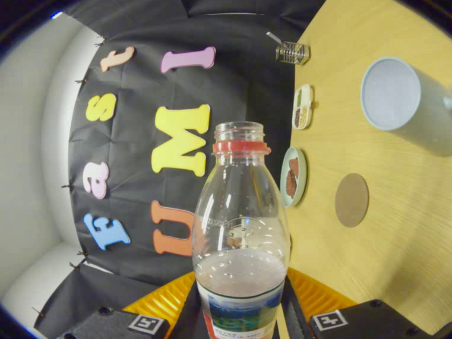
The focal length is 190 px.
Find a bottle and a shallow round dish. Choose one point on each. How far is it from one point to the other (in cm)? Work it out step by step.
Bottle: pixel (241, 234), depth ≈ 9.6 cm
Shallow round dish: pixel (294, 152), depth ≈ 58.9 cm
Difference across the image ≈ 24.8 cm
Depth difference = 58.9 - 9.6 = 49.3 cm
Distance = sqrt(difference across the image^2 + depth difference^2) = sqrt(24.8^2 + 49.3^2) = 55.2 cm
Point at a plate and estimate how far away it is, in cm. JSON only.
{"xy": [302, 98], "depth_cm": 56.6}
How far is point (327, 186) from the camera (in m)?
0.415
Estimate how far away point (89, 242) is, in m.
1.080
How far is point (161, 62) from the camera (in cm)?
73.2
